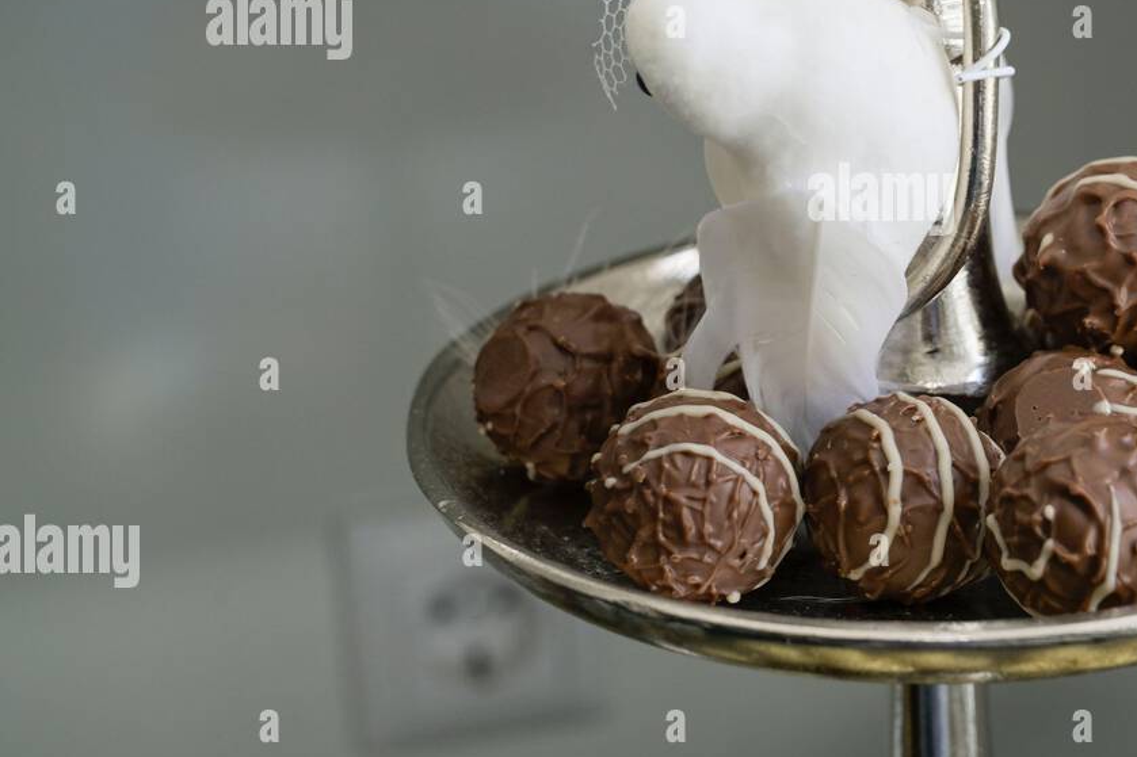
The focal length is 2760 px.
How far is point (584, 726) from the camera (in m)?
0.804
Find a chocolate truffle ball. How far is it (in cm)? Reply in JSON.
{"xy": [1094, 516], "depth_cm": 43.4}
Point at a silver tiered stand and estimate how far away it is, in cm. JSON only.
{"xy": [953, 324], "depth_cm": 50.8}
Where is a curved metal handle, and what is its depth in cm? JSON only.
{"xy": [973, 94], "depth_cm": 46.3}
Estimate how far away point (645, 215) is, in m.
0.772
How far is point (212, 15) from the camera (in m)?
0.715
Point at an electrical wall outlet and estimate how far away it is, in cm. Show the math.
Pixel: (447, 635)
Opposite edges: (340, 557), (582, 712)
Size in pixels = sqrt((582 - 340)**2 + (712 - 557)**2) = 287 px
Actual size ~ 8.1 cm
Depth = focal length * actual size / size in pixels = 2760 * 8.1 / 287 = 77.9 cm
